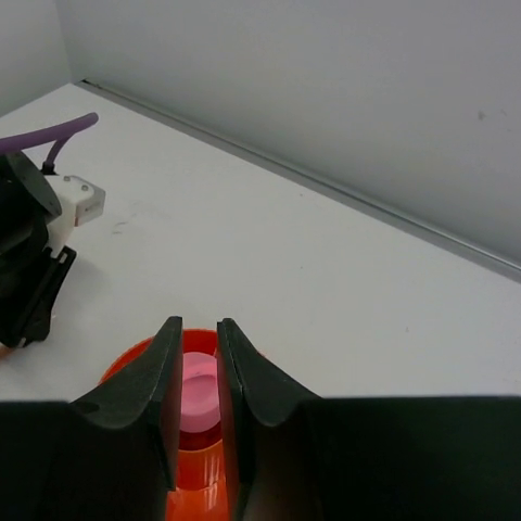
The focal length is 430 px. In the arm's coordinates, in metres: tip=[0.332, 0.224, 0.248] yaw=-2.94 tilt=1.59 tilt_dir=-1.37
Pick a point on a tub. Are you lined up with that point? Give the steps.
Tub: at (201, 469)
Where the gripper would land if lowered straight down: (204, 497)
Offset right in the picture ≈ -0.003 m
Offset up in the picture ≈ 0.008 m
Picture right, in the arm's axes = (cos(yaw), sin(yaw)) = (cos(-2.94), sin(-2.94)) = (-0.980, -0.200)
Picture up, in the arm's axes = (-sin(yaw), cos(yaw)) = (0.200, -0.980)
Move = offset right × picture right + offset up × picture up = -0.003 × (-0.980, -0.200) + 0.008 × (0.200, -0.980) = (0.005, -0.007) m
Target = tip + move = (0.332, 0.224) + (0.005, -0.007) = (0.337, 0.217) m
Distance to move = √(0.005² + (-0.007)²) = 0.009 m
Lined up (within 0.02 m)? 0.009 < 0.02, so yes
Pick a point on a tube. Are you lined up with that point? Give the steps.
Tube: at (200, 382)
Where the gripper would land if lowered straight down: (204, 497)
Offset right in the picture ≈ -0.002 m
Offset up in the picture ≈ 0.032 m
Picture right, in the arm's axes = (cos(yaw), sin(yaw)) = (cos(-2.94), sin(-2.94)) = (-0.980, -0.200)
Picture up, in the arm's axes = (-sin(yaw), cos(yaw)) = (0.200, -0.980)
Move = offset right × picture right + offset up × picture up = -0.002 × (-0.980, -0.200) + 0.032 × (0.200, -0.980) = (0.008, -0.031) m
Target = tip + move = (0.332, 0.224) + (0.008, -0.031) = (0.340, 0.193) m
Distance to move = √(0.008² + (-0.031)²) = 0.032 m
Lined up (within 0.02 m)? 0.032 ≥ 0.02, so no
